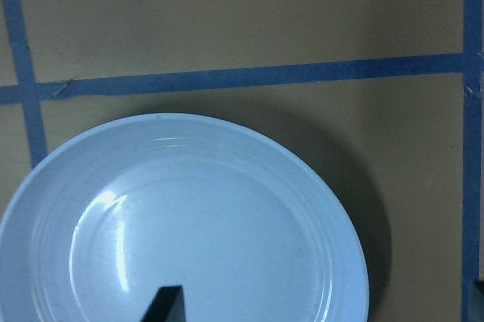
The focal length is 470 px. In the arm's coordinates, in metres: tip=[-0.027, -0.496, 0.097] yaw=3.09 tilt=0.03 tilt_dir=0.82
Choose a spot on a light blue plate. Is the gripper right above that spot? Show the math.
Light blue plate: pixel (150, 201)
Where the gripper would land: (315, 212)
Offset right in the image ≈ -0.089 m
Offset up in the image ≈ 0.004 m
Image right, in the arm's axes = (cos(yaw), sin(yaw)) = (cos(3.09), sin(3.09)) = (-0.999, 0.052)
Image up, in the arm's axes = (-sin(yaw), cos(yaw)) = (-0.052, -0.999)
Move = offset right · image right + offset up · image up = -0.089 · (-0.999, 0.052) + 0.004 · (-0.052, -0.999) = (0.089, -0.009) m
Goal = tip + move = (-0.027, -0.496) + (0.089, -0.009) = (0.062, -0.505) m
Distance to move = √(0.089² + (-0.009)²) = 0.089 m
Lined up (within 0.02 m)? 0.089 ≥ 0.02, so no
